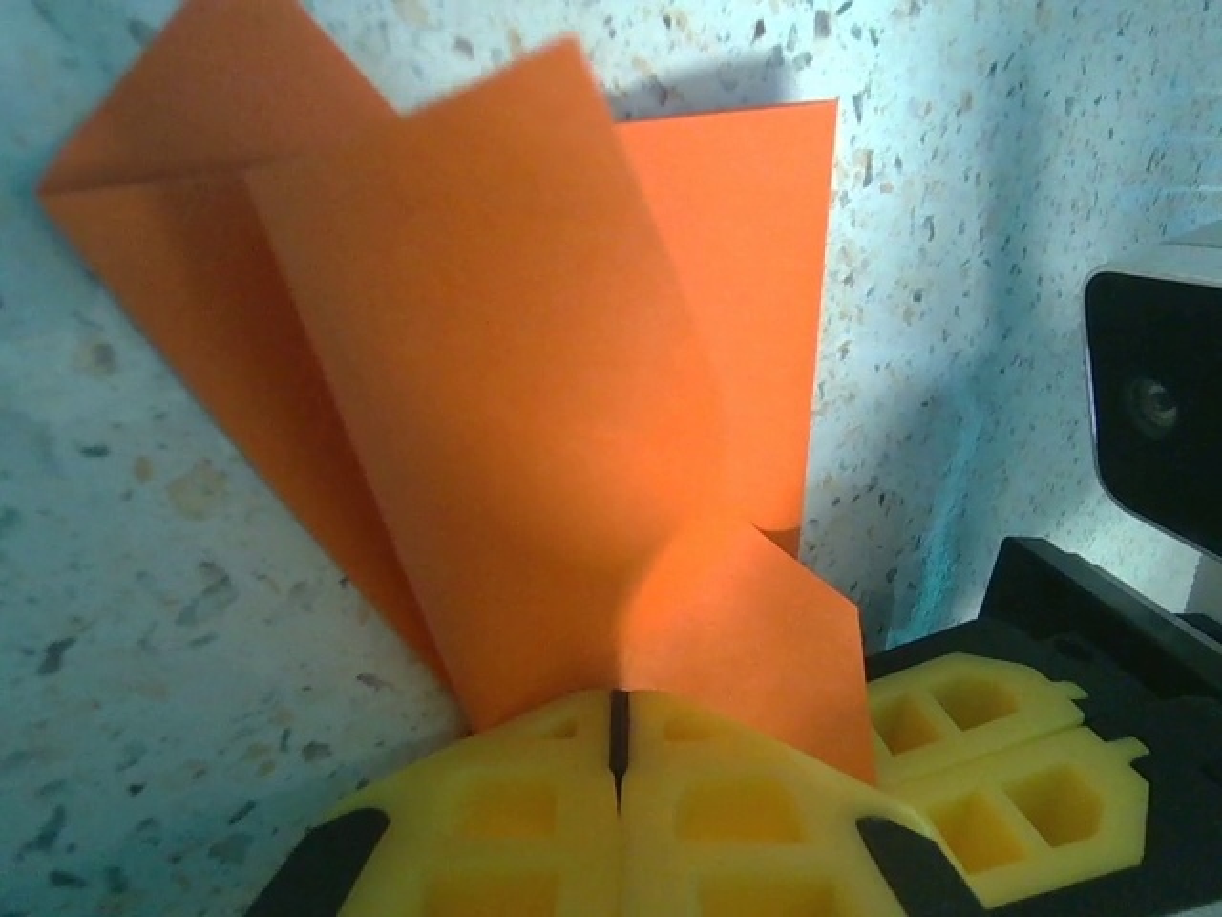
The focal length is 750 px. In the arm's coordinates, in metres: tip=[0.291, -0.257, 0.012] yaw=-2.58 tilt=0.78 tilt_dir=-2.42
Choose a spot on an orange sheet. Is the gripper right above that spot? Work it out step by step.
Orange sheet: at (516, 373)
Going straight down, the gripper lands at: (604, 718)
Error right in the image ≈ -0.015 m
Error up in the image ≈ 0.049 m
Image right, in the arm's axes = (cos(yaw), sin(yaw)) = (cos(-2.58), sin(-2.58)) = (-0.846, -0.533)
Image up, in the arm's axes = (-sin(yaw), cos(yaw)) = (0.533, -0.846)
Move = error right × image right + error up × image up = -0.015 × (-0.846, -0.533) + 0.049 × (0.533, -0.846) = (0.039, -0.033) m
New position = tip + move = (0.291, -0.257) + (0.039, -0.033) = (0.330, -0.290) m
Distance to move = √(0.039² + (-0.033)²) = 0.051 m
Lined up (within 0.02 m)? 0.051 ≥ 0.02, so no
